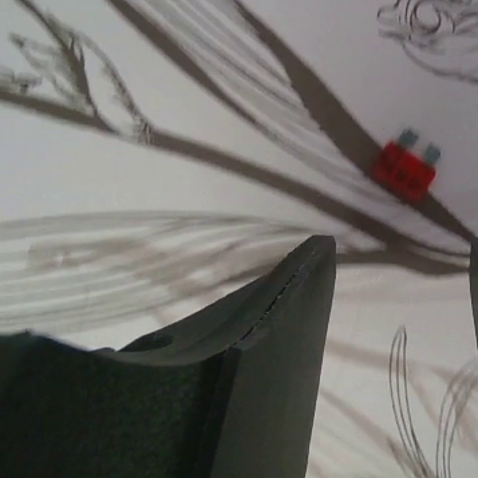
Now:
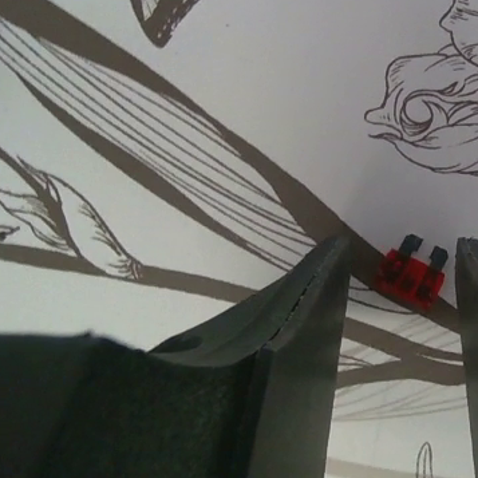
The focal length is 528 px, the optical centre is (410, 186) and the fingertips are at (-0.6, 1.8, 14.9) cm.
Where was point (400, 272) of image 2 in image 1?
[395, 164]
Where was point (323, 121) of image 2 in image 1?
[338, 13]
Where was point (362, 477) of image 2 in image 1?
[339, 354]
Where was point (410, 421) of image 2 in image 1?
[389, 304]
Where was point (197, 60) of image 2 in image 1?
out of view
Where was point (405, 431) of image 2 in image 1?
[383, 314]
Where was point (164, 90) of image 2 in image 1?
out of view
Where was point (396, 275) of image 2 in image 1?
[392, 167]
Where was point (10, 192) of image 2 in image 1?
[35, 46]
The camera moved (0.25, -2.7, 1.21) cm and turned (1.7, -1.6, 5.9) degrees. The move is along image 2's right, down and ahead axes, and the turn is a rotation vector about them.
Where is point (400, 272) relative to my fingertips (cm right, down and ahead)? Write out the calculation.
Match in image 1: (395, 164)
Lens distortion: small
Corrected for the turn = (395, 164) rotated by (-1.7, 1.6, -5.9) degrees = (408, 181)
Parallax in y = 181 - 272 = -91 px
Pixels from centre = 181 - 186 = -5 px
Depth = (focal length * move down - pixels from centre * move ahead) / parallax = (528 * (-2.7) - (-5) * 1.21) / (-91) = (-1425.6 - (-6.05)) / (-91) = -1419.55 / (-91) = 15.6 cm
Right of the camera = (x - centre x) * depth / focal length = (400 - 410) * 15.6 / 528 = -0.3 cm
Down from the camera = (y - centre y) * depth / focal length = (272 - 186) * 15.6 / 528 = 2.5 cm
Offset = (right, down, depth) - fingertips = (-0.3, 2.5, 15.6) - (-0.6, 1.8, 14.9) = (0.3, 0.7, 0.7) cm
Would the fingertips close on that exact spot? maybe
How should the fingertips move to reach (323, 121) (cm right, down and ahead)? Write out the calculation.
Match in image 1: (338, 13)
Lens distortion: small
Corrected for the turn = (338, 13) rotated by (-1.7, 1.6, -5.9) degrees = (337, 38)
Parallax in y = 38 - 121 = -83 px
Pixels from centre = 38 - 186 = -148 px
Depth = (focal length * move down - pixels from centre * move ahead) / parallax = (528 * (-2.7) - (-148) * 1.21) / (-83) = (-1425.6 - (-179.08)) / (-83) = -1246.52 / (-83) = 15.0 cm
Right of the camera = (x - centre x) * depth / focal length = (323 - 410) * 15.0 / 528 = -2.5 cm
Down from the camera = (y - centre y) * depth / focal length = (121 - 186) * 15.0 / 528 = -1.8 cm
Offset = (right, down, depth) - fingertips = (-2.5, -1.8, 15.0) - (-0.6, 1.8, 14.9) = (-1.9, -3.6, 0.1) cm
Would the fingertips close on that exact spot? no
